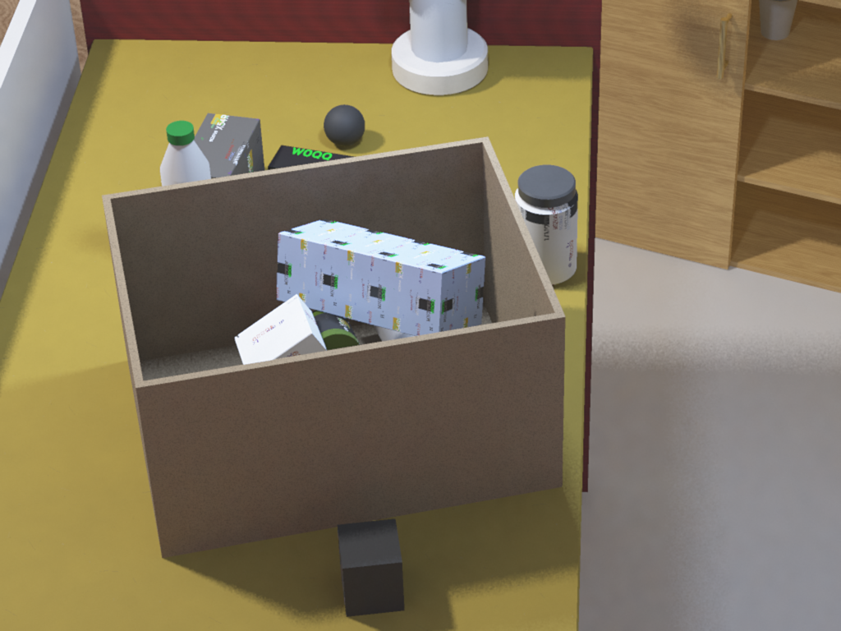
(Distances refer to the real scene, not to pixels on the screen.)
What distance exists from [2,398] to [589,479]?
4.091 ft

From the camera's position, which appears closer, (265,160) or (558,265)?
(558,265)

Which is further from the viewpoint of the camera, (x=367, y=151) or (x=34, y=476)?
(x=367, y=151)

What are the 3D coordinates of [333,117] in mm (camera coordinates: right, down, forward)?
(-104, -236, 2532)

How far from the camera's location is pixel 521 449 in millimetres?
2057

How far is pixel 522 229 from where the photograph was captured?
2.06 m

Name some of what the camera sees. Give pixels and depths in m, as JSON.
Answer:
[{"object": "block", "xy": [370, 567], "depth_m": 1.940}]

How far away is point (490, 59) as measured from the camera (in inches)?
106.37

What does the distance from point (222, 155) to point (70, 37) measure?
1.486ft

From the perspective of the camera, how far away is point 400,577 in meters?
1.95

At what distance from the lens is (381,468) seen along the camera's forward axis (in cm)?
203.2

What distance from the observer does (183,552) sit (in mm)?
2045

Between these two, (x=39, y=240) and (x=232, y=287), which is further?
(x=39, y=240)

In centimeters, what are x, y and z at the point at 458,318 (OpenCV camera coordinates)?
(3.6, 0.3, 201.5)

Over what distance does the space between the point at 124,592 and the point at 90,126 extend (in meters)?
0.79

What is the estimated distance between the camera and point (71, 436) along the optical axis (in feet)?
7.15

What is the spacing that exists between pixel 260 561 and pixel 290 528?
4.5 centimetres

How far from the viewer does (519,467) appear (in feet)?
6.80
